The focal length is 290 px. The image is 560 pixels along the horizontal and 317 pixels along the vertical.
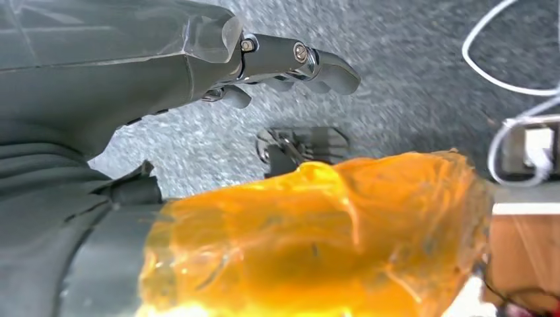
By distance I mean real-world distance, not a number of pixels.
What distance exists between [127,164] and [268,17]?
2.383 ft

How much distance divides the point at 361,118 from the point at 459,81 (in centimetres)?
20.4

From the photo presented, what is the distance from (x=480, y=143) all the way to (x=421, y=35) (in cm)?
25.2

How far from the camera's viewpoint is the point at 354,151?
0.690 metres

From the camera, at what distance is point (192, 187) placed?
0.944 meters

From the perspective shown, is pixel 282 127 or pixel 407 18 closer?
pixel 407 18

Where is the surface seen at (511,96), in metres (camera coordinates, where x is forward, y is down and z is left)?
(0.539, -0.123, -0.441)

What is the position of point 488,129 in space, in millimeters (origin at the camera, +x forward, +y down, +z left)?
(571, -64, -420)

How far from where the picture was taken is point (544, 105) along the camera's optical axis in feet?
1.719

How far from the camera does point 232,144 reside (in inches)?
32.33

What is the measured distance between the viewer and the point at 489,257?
589 millimetres

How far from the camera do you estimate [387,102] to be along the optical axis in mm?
627

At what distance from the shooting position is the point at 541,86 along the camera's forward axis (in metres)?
0.517

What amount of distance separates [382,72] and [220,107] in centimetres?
43.2

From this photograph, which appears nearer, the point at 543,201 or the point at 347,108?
the point at 543,201

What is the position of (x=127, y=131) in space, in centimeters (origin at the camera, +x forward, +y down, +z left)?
(97.0, -10.0, 52.7)

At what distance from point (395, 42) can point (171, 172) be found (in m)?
0.764

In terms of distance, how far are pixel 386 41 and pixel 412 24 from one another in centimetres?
5.6

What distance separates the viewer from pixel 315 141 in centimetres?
70.6

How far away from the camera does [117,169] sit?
3.459 feet

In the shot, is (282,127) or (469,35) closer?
(469,35)
